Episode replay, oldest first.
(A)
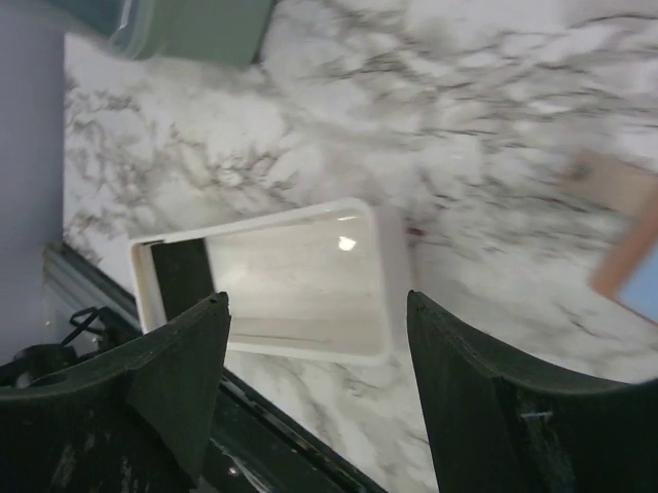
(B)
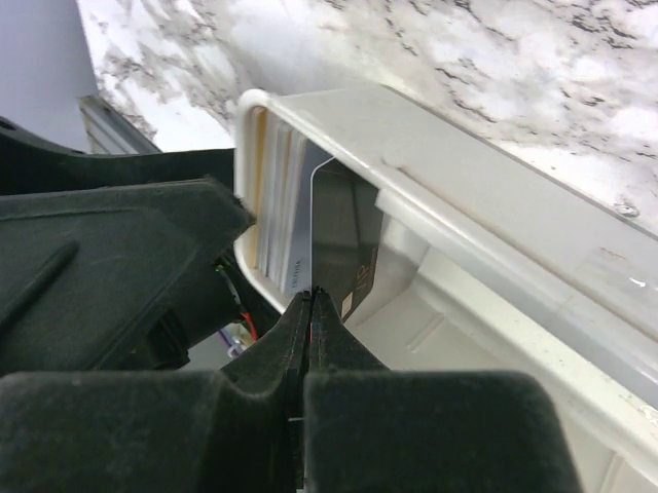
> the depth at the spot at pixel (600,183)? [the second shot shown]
roughly 5.0 inches
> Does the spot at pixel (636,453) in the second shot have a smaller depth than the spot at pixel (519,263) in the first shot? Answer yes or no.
yes
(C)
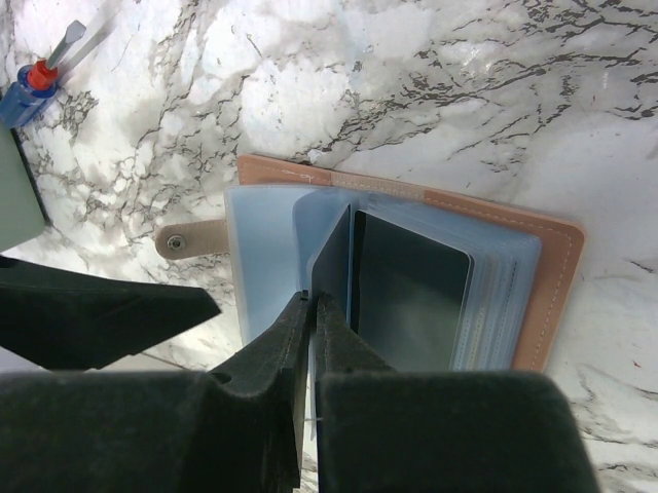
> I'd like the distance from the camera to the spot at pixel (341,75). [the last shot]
roughly 6.4 inches
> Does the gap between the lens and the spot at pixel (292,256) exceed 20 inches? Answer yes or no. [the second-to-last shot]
no
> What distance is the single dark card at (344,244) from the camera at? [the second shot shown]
roughly 6.2 inches
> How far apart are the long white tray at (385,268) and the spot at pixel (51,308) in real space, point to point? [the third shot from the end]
roughly 26.2 inches
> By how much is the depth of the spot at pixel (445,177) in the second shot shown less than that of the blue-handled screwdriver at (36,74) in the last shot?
6.2 inches
